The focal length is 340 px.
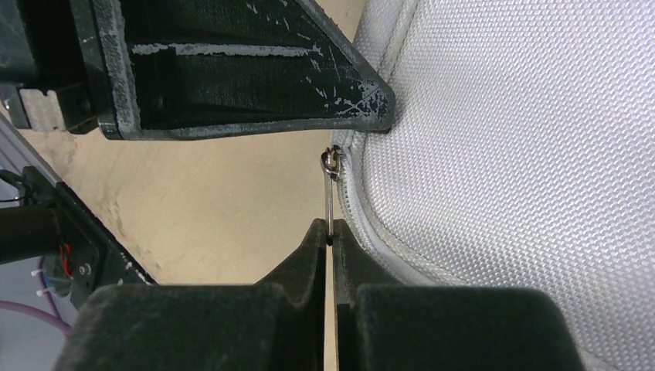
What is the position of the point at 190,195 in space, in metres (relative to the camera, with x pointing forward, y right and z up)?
(0.296, -0.127, -0.003)

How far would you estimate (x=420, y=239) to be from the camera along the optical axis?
0.125 m

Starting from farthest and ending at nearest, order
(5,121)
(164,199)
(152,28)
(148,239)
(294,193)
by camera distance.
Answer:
(5,121), (148,239), (164,199), (294,193), (152,28)

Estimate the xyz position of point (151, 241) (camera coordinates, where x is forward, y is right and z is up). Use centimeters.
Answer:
(33.5, -18.3, -5.0)

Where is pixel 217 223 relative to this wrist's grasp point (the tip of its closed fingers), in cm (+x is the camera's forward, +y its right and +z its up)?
(13.3, -9.6, -1.2)

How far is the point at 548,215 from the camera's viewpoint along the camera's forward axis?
0.109 meters

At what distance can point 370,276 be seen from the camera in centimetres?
8.4

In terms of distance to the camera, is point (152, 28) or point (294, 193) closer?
point (152, 28)

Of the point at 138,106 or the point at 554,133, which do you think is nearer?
the point at 138,106

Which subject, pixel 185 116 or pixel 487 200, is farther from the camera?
pixel 487 200

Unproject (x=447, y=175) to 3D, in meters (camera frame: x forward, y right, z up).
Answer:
(0.124, 0.042, 0.006)

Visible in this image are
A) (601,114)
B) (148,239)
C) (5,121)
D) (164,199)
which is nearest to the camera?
(601,114)

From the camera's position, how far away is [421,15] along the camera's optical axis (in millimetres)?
126

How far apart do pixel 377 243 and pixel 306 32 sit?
0.076 m

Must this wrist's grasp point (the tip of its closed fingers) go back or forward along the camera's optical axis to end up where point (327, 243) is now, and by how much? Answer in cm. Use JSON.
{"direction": "back", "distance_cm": 3.2}

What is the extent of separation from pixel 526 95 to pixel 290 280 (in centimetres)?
10.0

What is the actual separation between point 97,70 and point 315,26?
59 millimetres

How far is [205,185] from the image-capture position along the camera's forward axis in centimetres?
28.5

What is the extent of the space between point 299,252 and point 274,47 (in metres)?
0.062

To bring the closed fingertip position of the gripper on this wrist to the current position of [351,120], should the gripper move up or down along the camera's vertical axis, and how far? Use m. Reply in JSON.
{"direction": "up", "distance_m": 0.040}

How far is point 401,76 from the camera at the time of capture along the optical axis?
0.431 ft

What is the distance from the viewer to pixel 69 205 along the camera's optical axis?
1.317ft

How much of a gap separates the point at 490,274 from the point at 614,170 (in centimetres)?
5.0

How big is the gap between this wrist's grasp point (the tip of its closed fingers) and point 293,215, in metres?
0.096

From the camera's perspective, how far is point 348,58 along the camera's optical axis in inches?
4.28

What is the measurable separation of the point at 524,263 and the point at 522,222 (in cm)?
1.4

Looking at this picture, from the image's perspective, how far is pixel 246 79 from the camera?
0.097 metres
